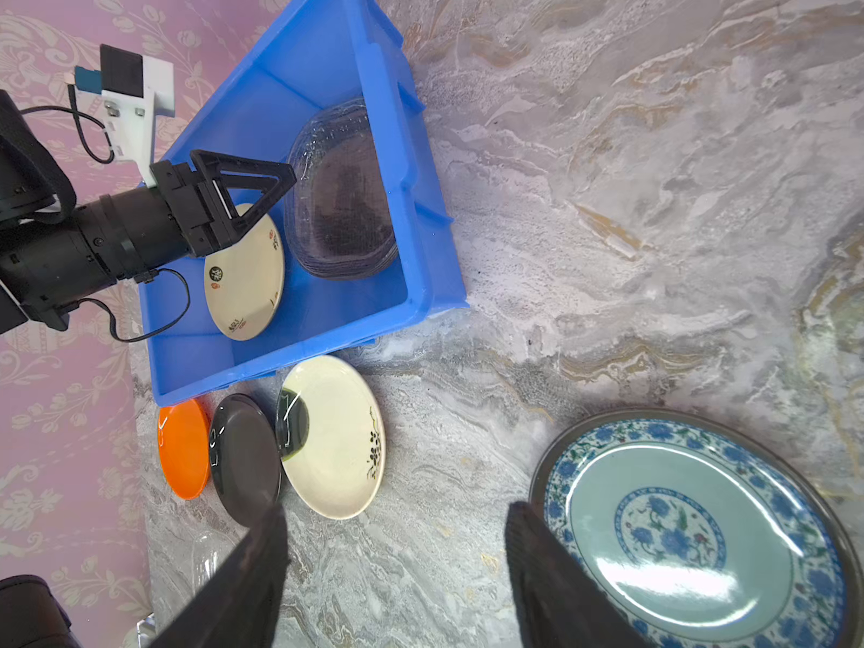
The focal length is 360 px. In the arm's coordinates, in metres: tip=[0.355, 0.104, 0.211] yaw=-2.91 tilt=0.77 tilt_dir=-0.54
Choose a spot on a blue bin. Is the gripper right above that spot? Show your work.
Blue bin: pixel (325, 57)
Going straight down, the gripper lands at: (555, 405)
Offset right in the picture ≈ -0.168 m
Offset up in the picture ≈ 0.267 m
Picture right, in the arm's axes = (cos(yaw), sin(yaw)) = (cos(-2.91), sin(-2.91)) = (-0.973, -0.230)
Picture up, in the arm's axes = (-sin(yaw), cos(yaw)) = (0.230, -0.973)
Move = offset right · picture right + offset up · picture up = -0.168 · (-0.973, -0.230) + 0.267 · (0.230, -0.973) = (0.225, -0.221) m
Target = tip + move = (0.355, 0.104) + (0.225, -0.221) = (0.580, -0.117) m
Length of the move = √(0.225² + (-0.221)²) = 0.315 m
Lined up (within 0.02 m)? 0.315 ≥ 0.02, so no
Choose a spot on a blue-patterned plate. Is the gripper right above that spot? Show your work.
Blue-patterned plate: pixel (700, 532)
Going straight down, the gripper lands at: (555, 405)
Offset right in the picture ≈ 0.078 m
Offset up in the picture ≈ -0.060 m
Picture right, in the arm's axes = (cos(yaw), sin(yaw)) = (cos(-2.91), sin(-2.91)) = (-0.973, -0.230)
Picture up, in the arm's axes = (-sin(yaw), cos(yaw)) = (0.230, -0.973)
Move = offset right · picture right + offset up · picture up = 0.078 · (-0.973, -0.230) + (-0.060) · (0.230, -0.973) = (-0.090, 0.040) m
Target = tip + move = (0.355, 0.104) + (-0.090, 0.040) = (0.265, 0.144) m
Length of the move = √((-0.090)² + 0.040²) = 0.098 m
Lined up (within 0.02 m)? 0.098 ≥ 0.02, so no
